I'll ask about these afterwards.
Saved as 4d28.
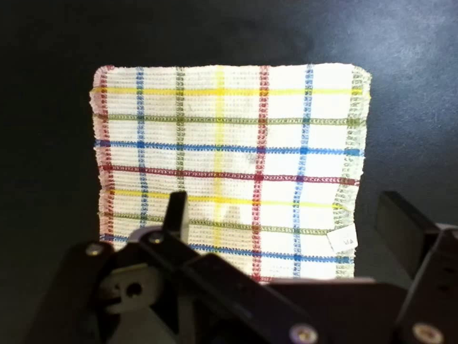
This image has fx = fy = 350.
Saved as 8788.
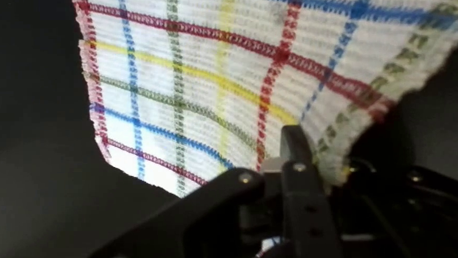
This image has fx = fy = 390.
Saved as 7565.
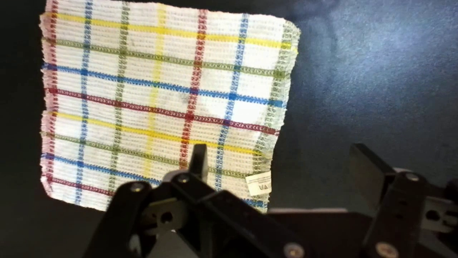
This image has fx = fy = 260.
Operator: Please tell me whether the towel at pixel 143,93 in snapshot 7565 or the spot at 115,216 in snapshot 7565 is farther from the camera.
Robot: towel at pixel 143,93 in snapshot 7565
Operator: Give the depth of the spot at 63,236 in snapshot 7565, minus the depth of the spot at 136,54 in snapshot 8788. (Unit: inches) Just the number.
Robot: 2.9
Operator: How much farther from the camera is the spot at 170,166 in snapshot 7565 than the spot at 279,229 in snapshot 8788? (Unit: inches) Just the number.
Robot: 7.1
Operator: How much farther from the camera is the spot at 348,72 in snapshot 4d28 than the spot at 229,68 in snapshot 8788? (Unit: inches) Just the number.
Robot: 4.0
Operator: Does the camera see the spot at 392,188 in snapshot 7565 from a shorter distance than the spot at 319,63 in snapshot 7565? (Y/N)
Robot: Y.
